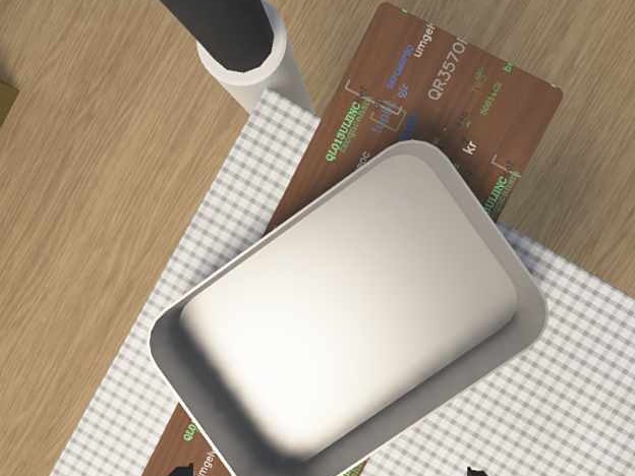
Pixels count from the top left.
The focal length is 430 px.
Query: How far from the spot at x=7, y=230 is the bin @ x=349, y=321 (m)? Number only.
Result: 1.403
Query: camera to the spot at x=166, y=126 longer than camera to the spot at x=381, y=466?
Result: Yes.
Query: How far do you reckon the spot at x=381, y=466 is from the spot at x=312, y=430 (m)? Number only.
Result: 0.081
